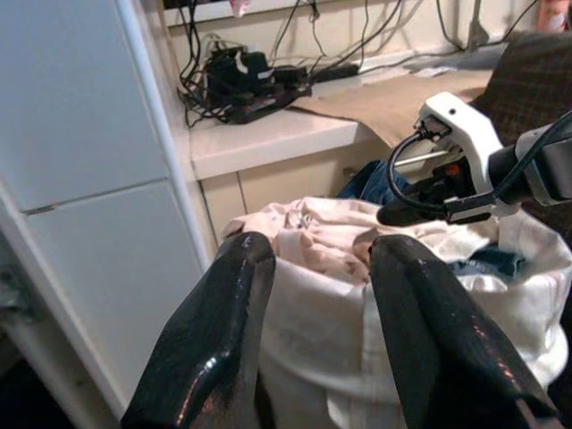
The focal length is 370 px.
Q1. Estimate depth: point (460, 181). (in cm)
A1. 28.9 centimeters

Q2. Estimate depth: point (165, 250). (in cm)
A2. 30.5 centimeters

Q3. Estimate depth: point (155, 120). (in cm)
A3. 26.0 centimeters

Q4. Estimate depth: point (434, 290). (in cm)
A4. 6.8 centimeters

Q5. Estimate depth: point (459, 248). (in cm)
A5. 41.9 centimeters

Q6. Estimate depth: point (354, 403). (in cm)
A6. 30.7 centimeters

